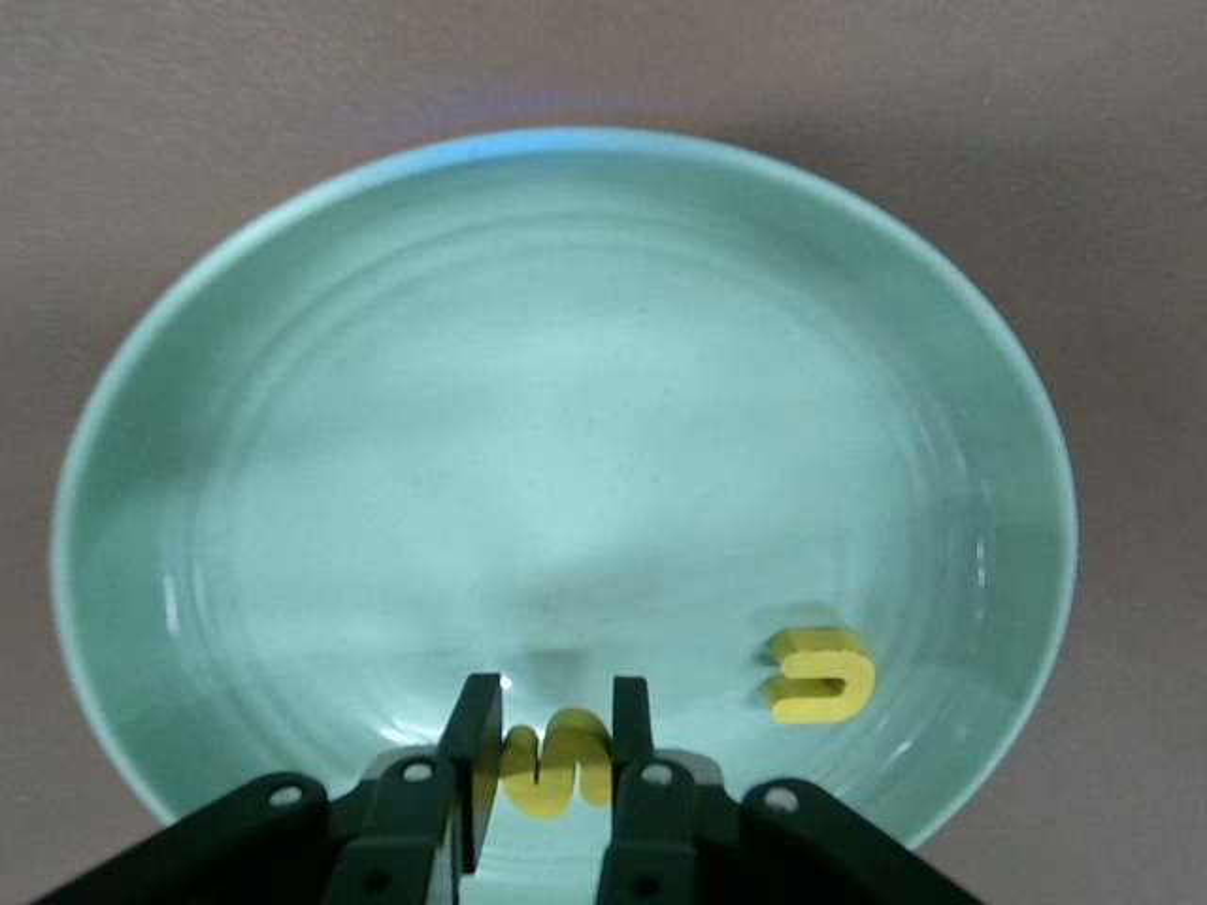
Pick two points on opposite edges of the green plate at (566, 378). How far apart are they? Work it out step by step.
Actual span ≈ 17.9 cm
Edge pixels: (67, 464), (1074, 499)
Span in pixels = sqrt((1074 - 67)^2 + (499 - 464)^2) = 1008 px
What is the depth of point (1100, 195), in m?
0.139
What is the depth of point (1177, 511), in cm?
17.1
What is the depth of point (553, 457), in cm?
15.2
